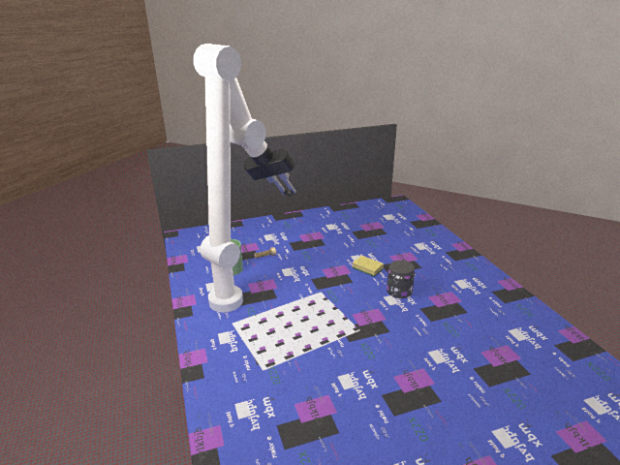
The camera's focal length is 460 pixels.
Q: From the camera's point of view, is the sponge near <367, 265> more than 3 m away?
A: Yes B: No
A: B
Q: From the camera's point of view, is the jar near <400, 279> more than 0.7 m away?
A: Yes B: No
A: A
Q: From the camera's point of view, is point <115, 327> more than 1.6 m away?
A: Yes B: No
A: A
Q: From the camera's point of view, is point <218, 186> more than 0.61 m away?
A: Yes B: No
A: A
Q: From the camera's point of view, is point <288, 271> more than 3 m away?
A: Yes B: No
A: B
